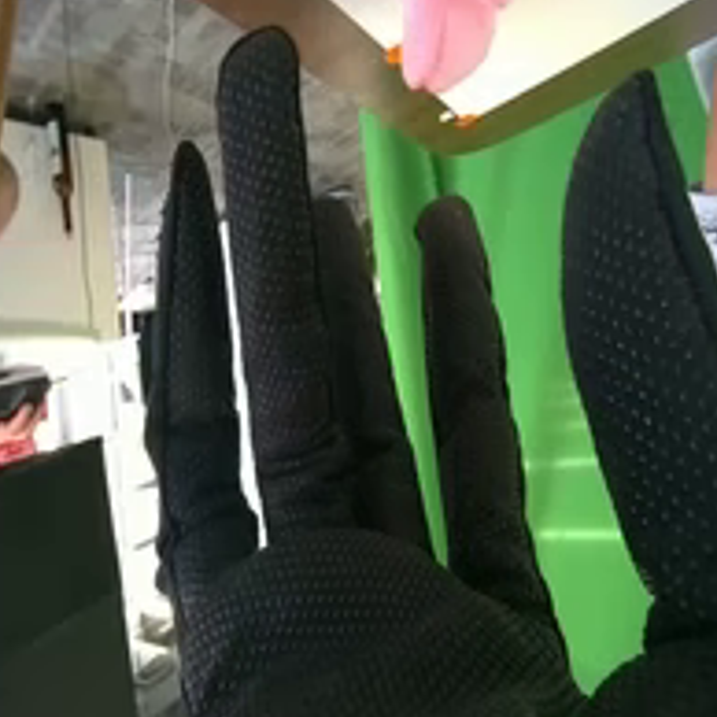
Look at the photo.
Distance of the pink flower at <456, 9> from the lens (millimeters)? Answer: 114
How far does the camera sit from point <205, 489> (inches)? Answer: 4.0
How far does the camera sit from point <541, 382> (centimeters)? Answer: 96.5
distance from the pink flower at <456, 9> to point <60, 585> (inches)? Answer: 30.6
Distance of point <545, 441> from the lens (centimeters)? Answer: 97.1
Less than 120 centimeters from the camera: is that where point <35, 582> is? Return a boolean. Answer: true
